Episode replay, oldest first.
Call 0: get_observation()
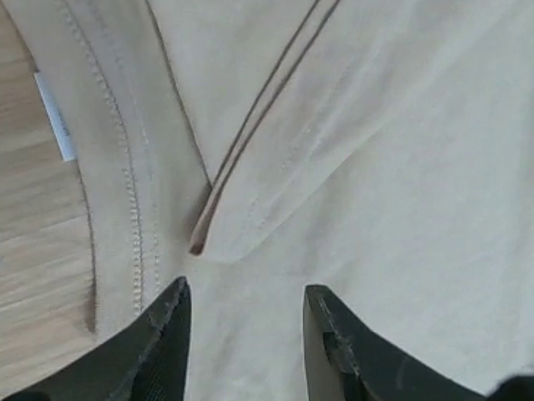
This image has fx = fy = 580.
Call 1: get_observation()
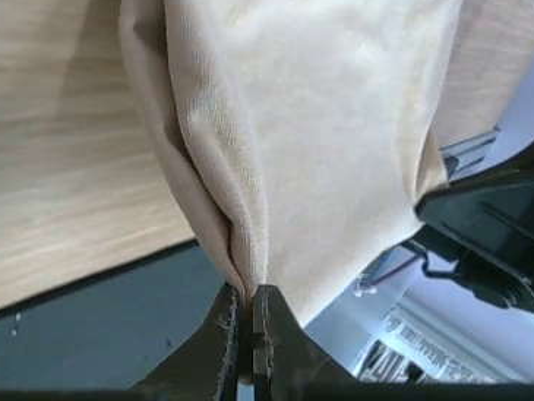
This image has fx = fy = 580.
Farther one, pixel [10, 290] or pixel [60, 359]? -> Pixel [60, 359], it's more distant.
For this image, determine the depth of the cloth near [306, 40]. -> Roughly 21.0 cm.
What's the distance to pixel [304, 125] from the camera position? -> About 22.9 cm from the camera.
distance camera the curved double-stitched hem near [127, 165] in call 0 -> That's 19.7 cm.
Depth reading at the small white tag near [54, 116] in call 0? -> That's 18.3 cm.
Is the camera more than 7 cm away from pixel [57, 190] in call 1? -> yes
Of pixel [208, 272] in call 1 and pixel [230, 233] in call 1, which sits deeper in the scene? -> Farther: pixel [208, 272] in call 1
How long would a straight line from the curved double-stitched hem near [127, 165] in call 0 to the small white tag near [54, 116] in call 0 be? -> My estimate is 2.9 cm.
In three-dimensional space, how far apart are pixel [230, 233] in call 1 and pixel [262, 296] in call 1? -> Roughly 2.6 cm.
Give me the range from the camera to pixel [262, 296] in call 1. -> Maybe 12.8 cm.
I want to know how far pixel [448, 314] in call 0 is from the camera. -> 29.0 cm, roughly.
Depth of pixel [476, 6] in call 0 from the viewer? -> I'd estimate 22.1 cm.
